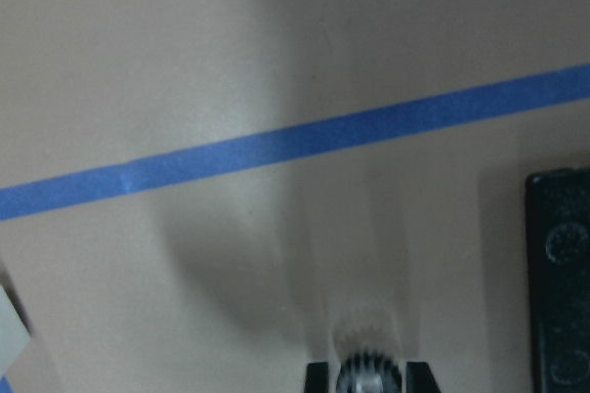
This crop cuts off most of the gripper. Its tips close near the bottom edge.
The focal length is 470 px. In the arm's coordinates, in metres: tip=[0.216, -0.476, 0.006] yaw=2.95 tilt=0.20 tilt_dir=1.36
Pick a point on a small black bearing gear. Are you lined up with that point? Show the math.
Small black bearing gear: pixel (370, 379)
Going straight down, the gripper lands at: (367, 391)
Offset right in the image ≈ 0.000 m
Offset up in the image ≈ 0.009 m
Image right, in the arm's axes = (cos(yaw), sin(yaw)) = (cos(2.95), sin(2.95)) = (-0.982, 0.190)
Image up, in the arm's axes = (-sin(yaw), cos(yaw)) = (-0.190, -0.982)
Move = offset right · image right + offset up · image up = 0.000 · (-0.982, 0.190) + 0.009 · (-0.190, -0.982) = (-0.002, -0.009) m
Target = tip + move = (0.216, -0.476) + (-0.002, -0.009) = (0.214, -0.485) m
Distance to move = √((-0.002)² + (-0.009)²) = 0.009 m
Lined up (within 0.02 m)? 0.009 < 0.02, so yes
